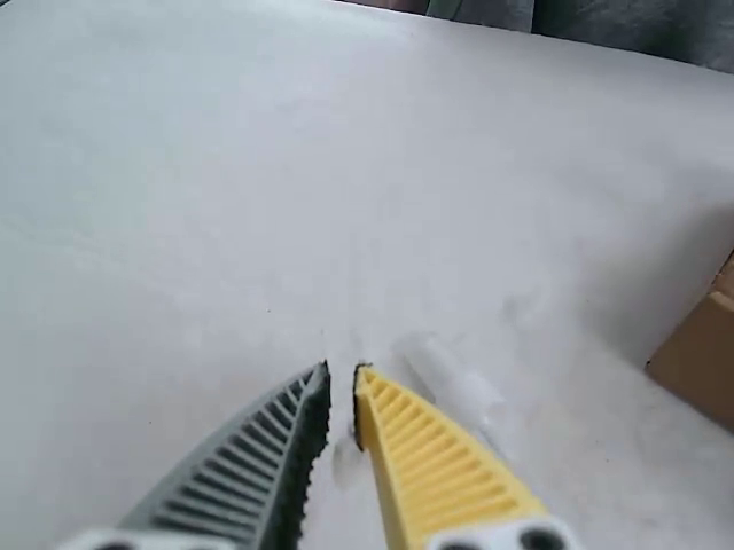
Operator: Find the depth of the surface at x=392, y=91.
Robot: About 0.304m
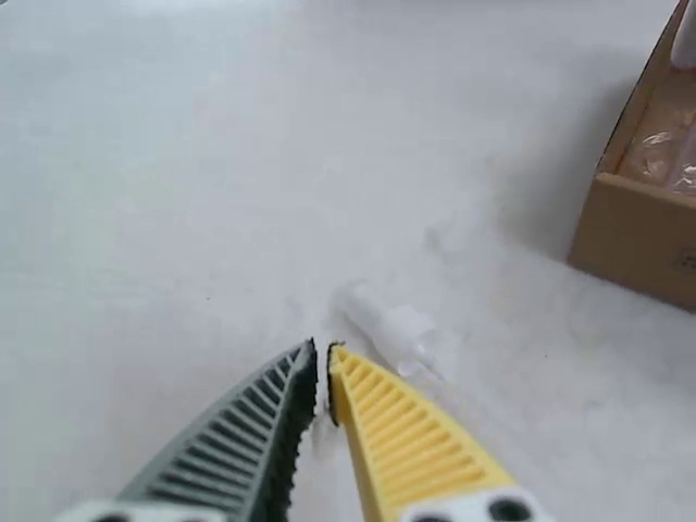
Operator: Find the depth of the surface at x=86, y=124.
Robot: About 0.281m
